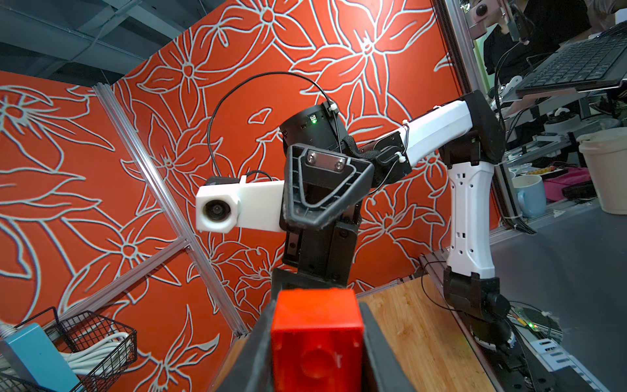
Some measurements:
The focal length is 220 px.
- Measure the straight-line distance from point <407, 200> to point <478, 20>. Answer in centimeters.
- approximately 46.9 cm
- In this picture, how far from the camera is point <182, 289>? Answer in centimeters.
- approximately 74.0 cm
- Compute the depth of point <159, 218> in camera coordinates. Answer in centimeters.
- approximately 75.8 cm
